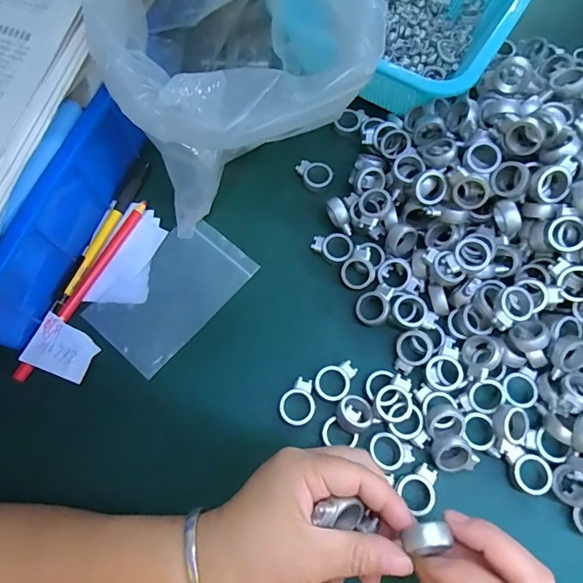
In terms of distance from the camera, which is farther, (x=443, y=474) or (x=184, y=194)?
(x=184, y=194)

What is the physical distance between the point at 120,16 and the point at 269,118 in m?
0.120

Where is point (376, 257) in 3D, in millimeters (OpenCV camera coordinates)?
(69, -28, 346)

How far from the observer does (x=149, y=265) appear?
1.161 ft

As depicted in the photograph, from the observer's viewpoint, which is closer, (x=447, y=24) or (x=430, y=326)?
(x=430, y=326)

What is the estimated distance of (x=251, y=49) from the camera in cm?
37.0

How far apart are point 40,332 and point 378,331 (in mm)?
260

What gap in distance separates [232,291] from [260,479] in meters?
0.157

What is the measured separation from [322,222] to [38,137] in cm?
21.3

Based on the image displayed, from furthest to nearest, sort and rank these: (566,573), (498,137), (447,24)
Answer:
(447,24), (498,137), (566,573)

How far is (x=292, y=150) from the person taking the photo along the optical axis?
387 millimetres

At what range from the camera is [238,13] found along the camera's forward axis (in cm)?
35.1

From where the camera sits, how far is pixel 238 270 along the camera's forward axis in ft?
1.154

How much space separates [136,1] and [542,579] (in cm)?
40.0

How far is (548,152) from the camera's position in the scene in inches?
12.31

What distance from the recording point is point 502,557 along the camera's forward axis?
0.208 m

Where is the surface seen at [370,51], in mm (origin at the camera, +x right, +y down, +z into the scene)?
(48, -145, 259)

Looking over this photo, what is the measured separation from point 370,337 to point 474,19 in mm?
351

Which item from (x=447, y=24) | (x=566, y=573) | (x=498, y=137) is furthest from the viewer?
(x=447, y=24)

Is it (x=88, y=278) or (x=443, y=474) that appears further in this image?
(x=88, y=278)

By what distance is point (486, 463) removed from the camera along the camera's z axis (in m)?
0.300

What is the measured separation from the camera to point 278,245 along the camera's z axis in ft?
1.188

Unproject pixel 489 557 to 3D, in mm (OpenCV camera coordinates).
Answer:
(97, 131, 211)
